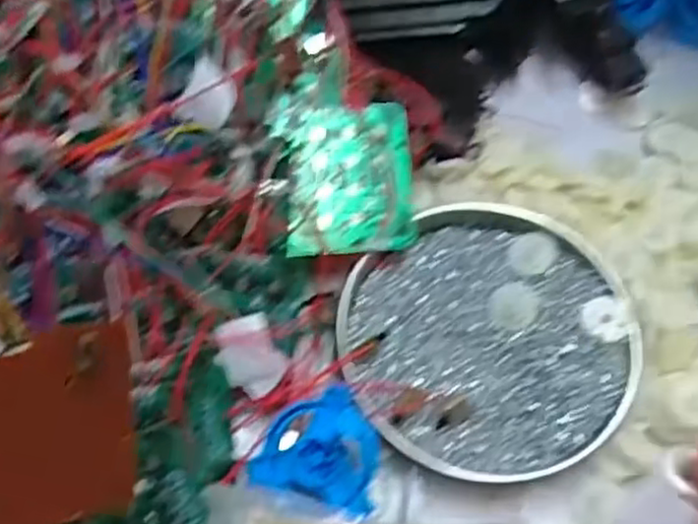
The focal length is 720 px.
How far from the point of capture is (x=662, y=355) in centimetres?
33.5

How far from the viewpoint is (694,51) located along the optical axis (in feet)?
1.466

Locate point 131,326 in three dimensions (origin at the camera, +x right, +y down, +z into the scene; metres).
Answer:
(-0.085, 0.025, 0.286)

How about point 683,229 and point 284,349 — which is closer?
point 284,349

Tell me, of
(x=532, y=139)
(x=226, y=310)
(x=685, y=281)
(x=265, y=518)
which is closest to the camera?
(x=265, y=518)

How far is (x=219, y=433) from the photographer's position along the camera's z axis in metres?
0.313

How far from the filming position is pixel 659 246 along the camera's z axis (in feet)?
1.209

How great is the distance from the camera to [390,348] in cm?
35.0

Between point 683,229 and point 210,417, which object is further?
point 683,229

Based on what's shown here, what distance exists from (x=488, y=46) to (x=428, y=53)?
3.8cm

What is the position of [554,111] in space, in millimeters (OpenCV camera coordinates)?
(126, -92, 440)

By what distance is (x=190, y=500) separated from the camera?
0.299 meters

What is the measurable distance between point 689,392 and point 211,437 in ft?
0.697

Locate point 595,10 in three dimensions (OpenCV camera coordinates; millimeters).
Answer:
(146, -149, 425)

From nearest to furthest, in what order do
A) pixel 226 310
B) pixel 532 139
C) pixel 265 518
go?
pixel 265 518
pixel 226 310
pixel 532 139

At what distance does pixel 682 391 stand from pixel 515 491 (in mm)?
87

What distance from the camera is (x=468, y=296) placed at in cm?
36.4

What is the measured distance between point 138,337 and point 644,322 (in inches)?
8.94

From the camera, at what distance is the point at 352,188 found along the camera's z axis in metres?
0.358

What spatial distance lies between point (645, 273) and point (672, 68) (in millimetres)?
161

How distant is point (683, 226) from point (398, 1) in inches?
7.60

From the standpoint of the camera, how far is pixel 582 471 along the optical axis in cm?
32.4

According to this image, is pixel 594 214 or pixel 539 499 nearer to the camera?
pixel 539 499
